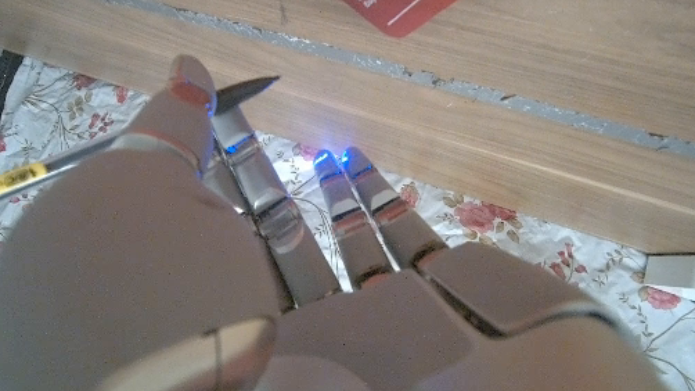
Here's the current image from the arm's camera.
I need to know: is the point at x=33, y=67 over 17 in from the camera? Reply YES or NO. YES.
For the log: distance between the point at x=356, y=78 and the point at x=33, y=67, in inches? 28.5 in.
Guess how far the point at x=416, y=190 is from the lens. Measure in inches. 20.9 in.
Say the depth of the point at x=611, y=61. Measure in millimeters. 218 mm.
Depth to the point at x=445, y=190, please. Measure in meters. 0.532 m.
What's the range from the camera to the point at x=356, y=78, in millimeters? 316 mm.
